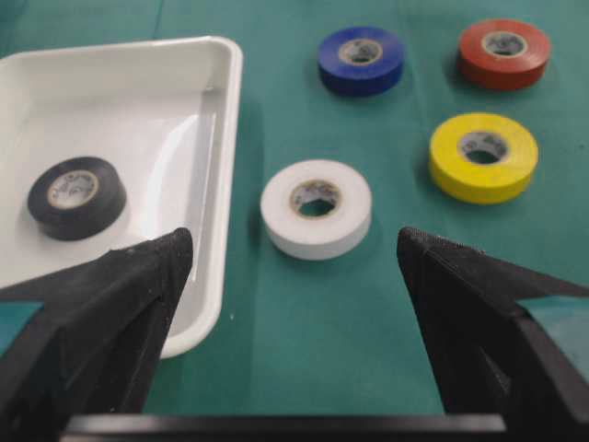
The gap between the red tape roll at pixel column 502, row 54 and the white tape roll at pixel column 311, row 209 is 5.9 in.
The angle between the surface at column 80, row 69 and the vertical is 14 degrees.
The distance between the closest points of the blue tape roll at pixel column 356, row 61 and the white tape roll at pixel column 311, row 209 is 3.7 in.
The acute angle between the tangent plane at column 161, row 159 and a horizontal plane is 0 degrees.
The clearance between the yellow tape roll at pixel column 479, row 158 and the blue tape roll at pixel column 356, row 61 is 2.8 in.
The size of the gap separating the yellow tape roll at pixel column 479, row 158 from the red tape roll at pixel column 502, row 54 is 2.1 in.
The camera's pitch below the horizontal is 52 degrees.
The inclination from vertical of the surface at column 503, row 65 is 86 degrees.
